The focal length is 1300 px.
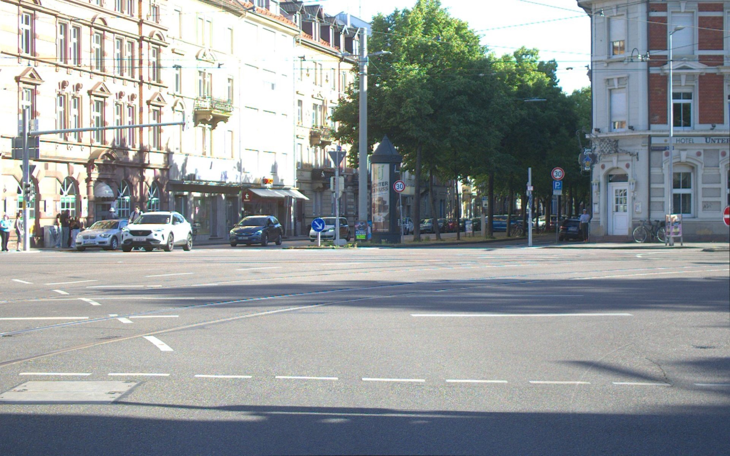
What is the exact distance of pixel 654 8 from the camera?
188ft

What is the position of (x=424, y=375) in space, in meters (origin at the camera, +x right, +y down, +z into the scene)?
(0.54, 1.31, 11.34)

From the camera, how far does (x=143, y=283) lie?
23531 millimetres

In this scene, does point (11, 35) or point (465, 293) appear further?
point (11, 35)

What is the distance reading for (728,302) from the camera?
64.1 feet

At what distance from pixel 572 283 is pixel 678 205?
3554cm

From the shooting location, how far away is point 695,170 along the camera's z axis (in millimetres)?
57983

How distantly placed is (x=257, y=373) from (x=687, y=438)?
4010 millimetres

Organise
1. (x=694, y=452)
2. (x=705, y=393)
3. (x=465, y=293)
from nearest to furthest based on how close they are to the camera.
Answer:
(x=694, y=452)
(x=705, y=393)
(x=465, y=293)

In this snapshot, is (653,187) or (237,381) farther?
(653,187)

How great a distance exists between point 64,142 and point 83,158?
2.07m

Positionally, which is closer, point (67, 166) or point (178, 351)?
point (178, 351)

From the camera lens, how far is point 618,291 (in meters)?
21.5

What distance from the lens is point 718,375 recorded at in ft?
38.3

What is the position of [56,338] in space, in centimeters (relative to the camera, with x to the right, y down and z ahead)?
(-324, 121, 1380)

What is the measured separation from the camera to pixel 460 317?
1677 cm

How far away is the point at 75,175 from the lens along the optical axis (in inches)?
2568

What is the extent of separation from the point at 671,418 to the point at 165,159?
6680cm

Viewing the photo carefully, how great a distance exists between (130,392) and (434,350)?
4.24m

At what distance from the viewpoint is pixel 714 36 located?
2263 inches

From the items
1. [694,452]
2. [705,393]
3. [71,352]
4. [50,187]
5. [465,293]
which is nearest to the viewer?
[694,452]

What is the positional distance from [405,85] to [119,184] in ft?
52.2

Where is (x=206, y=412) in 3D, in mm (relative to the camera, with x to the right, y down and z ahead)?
(-1093, 1316, 9134)
